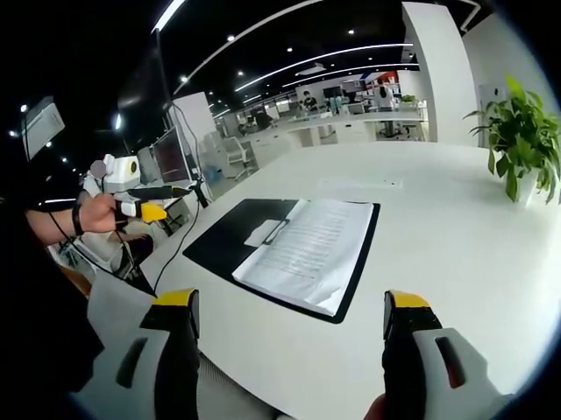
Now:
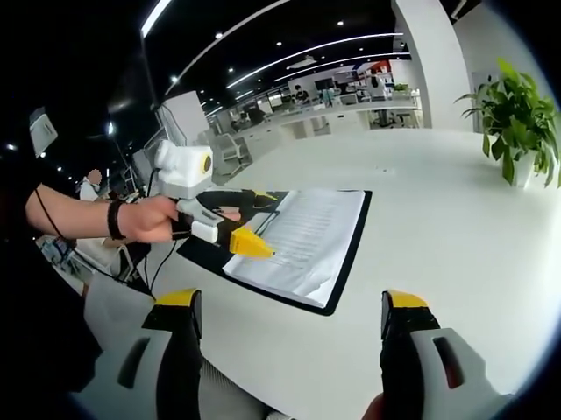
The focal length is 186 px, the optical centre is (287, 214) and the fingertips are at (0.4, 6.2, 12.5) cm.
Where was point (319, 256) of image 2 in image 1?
[329, 266]
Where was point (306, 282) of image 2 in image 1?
[317, 291]
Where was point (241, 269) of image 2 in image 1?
[251, 276]
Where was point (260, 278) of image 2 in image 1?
[271, 285]
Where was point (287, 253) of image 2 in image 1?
[298, 262]
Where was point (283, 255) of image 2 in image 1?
[294, 263]
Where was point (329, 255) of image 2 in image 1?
[339, 266]
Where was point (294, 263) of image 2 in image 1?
[305, 272]
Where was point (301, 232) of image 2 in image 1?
[311, 242]
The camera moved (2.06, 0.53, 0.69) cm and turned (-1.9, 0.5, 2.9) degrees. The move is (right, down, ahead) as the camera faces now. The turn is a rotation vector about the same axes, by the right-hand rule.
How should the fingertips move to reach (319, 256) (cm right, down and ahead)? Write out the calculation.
In image 1: (329, 266)
Lens distortion: too large to triangulate
Estimated depth ≈ 29.9 cm
Right of the camera ≈ 5.2 cm
Down from the camera ≈ 7.0 cm
From the fingertips = (right, down, depth) - fingertips = (5.2, 7.0, 29.9) - (0.4, 6.2, 12.5) = (4.8, 0.8, 17.4) cm
Between the fingers? no
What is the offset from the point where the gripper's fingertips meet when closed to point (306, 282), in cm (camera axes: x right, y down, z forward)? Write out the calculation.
In image 1: (317, 291)
Lens distortion: too large to triangulate
Estimated depth ≈ 25.7 cm
Right of the camera ≈ 2.7 cm
Down from the camera ≈ 10.0 cm
From the fingertips = (right, down, depth) - fingertips = (2.7, 10.0, 25.7) - (0.4, 6.2, 12.5) = (2.3, 3.8, 13.2) cm
Between the fingers? no
